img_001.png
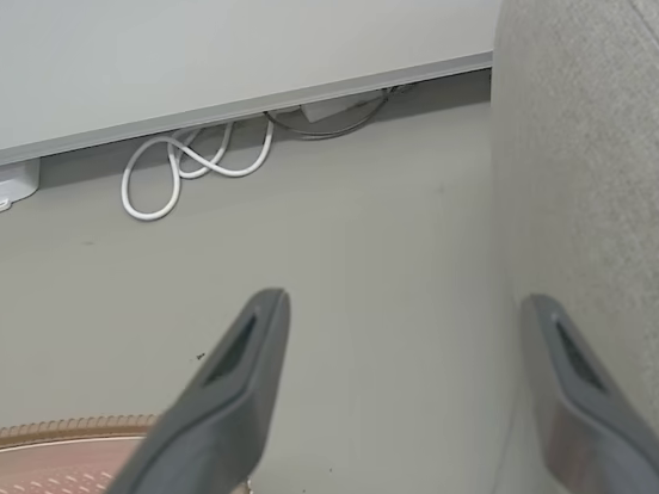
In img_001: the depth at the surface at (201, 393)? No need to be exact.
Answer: 0.08 metres.
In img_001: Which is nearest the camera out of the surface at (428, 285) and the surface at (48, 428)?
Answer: The surface at (48, 428) is closer.
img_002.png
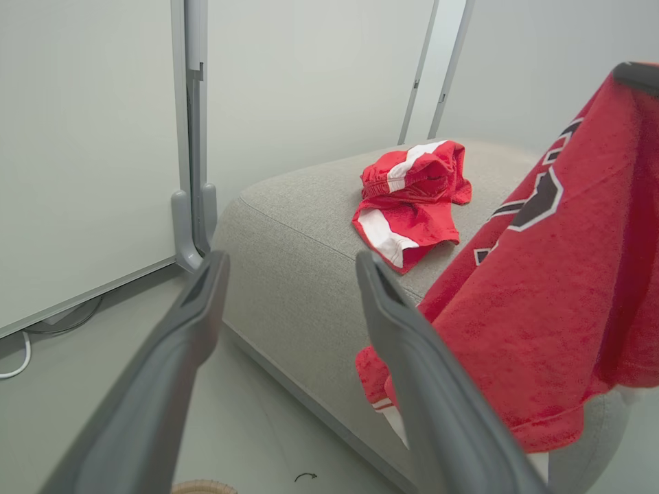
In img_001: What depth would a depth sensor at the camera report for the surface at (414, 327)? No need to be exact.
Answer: It's roughly 0.53 metres from the lens.
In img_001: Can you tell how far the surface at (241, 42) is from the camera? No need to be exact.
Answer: 0.66 metres from the camera.
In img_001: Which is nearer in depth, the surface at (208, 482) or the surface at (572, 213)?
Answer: The surface at (208, 482), it seems.
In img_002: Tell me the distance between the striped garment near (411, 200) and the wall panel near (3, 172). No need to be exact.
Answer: About 0.59 metres.
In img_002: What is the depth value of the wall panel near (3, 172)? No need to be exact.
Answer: Approximately 0.44 metres.
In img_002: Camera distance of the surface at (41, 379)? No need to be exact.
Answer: About 0.54 metres from the camera.
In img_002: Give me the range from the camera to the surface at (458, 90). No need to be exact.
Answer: The camera is 1.32 metres from the surface at (458, 90).
